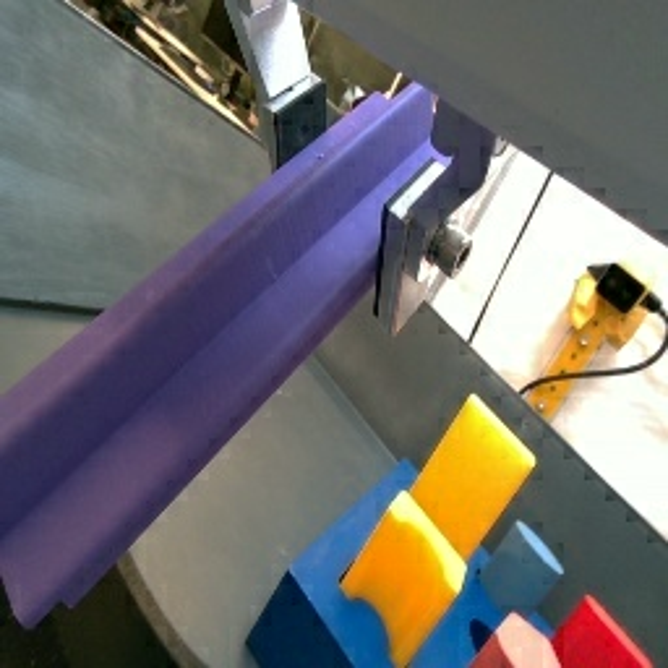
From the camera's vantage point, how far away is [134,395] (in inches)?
3.97

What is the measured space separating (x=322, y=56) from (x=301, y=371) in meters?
4.70

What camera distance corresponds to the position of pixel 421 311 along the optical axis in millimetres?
561

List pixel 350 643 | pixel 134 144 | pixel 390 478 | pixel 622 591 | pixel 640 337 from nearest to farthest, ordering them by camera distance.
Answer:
pixel 350 643, pixel 390 478, pixel 134 144, pixel 622 591, pixel 640 337

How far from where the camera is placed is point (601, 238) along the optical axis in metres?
0.57

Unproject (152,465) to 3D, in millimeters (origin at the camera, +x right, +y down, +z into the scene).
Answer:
(-41, 24, 97)

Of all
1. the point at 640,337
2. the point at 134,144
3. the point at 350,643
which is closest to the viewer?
the point at 350,643

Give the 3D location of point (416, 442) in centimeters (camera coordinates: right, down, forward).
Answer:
(11.8, 10.7, 53.5)

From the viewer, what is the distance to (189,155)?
466 millimetres

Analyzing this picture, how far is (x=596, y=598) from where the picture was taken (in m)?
0.44

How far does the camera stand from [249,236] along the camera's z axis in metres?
0.11

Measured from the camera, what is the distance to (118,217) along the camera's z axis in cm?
37.9

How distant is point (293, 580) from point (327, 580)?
24 mm

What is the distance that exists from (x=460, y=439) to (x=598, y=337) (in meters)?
0.34

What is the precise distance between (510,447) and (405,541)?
0.306 feet

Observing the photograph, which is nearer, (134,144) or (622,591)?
(134,144)

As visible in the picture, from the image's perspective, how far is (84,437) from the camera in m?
0.10

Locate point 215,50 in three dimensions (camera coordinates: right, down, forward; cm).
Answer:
(-100.2, -191.3, 364.1)

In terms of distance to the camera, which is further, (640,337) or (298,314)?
(640,337)

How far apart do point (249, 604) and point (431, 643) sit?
11.7cm

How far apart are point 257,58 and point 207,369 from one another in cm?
7.3

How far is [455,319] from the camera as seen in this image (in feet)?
2.10
